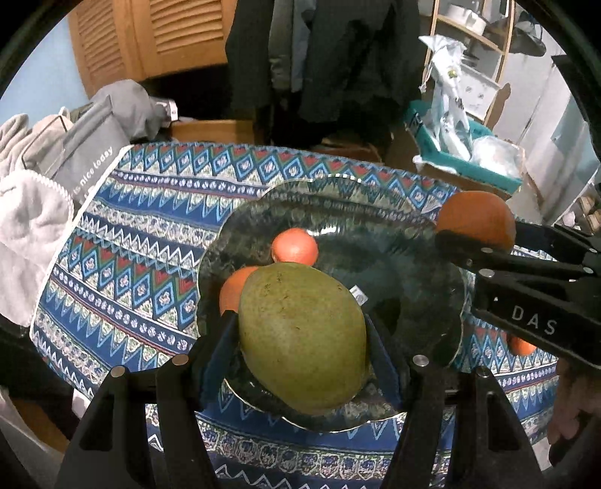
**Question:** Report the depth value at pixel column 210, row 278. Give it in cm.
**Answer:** 19.1 cm.

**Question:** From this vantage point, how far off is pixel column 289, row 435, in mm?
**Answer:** 152 mm or so.

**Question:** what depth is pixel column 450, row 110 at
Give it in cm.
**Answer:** Depth: 38.6 cm.

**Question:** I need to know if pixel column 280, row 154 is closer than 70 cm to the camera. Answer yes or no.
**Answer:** yes

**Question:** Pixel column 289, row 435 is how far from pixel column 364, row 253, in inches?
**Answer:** 7.9 in or so.

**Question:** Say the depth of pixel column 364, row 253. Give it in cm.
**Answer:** Somewhere near 24.9 cm.

